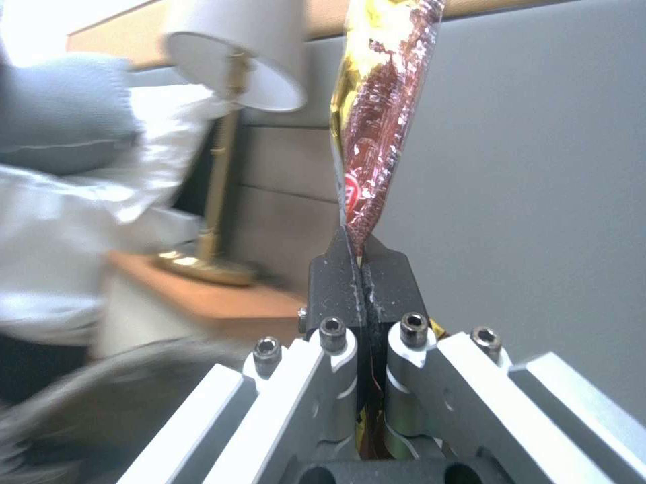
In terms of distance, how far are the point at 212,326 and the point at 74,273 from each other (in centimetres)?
35.6

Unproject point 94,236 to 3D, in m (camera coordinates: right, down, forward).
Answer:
(-0.438, -0.005, 0.620)

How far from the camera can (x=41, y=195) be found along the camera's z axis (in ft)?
1.736

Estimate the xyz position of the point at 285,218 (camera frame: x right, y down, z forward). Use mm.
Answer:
(-90, -39, 773)

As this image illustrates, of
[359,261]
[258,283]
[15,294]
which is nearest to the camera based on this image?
[359,261]

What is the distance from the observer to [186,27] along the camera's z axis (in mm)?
609

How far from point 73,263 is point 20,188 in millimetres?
124

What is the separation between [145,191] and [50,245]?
0.198m

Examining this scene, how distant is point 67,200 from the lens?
1.832 feet

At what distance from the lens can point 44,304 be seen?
1.861 ft

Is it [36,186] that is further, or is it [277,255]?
[277,255]

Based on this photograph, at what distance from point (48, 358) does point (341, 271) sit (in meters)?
0.727

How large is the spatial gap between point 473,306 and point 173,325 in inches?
16.69

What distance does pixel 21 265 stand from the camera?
524mm

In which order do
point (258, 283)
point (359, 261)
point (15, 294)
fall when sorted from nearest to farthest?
point (359, 261)
point (15, 294)
point (258, 283)

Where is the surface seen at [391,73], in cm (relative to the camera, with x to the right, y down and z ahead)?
(2.7, -5.0, 13.0)

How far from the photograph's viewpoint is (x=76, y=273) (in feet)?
1.974

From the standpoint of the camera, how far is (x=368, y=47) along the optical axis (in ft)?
0.434

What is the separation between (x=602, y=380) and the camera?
0.380 m

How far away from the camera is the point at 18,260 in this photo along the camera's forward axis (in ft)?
1.710

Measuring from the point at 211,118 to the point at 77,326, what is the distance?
0.482 meters

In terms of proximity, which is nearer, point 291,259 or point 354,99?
point 354,99

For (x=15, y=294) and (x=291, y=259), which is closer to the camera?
(x=15, y=294)
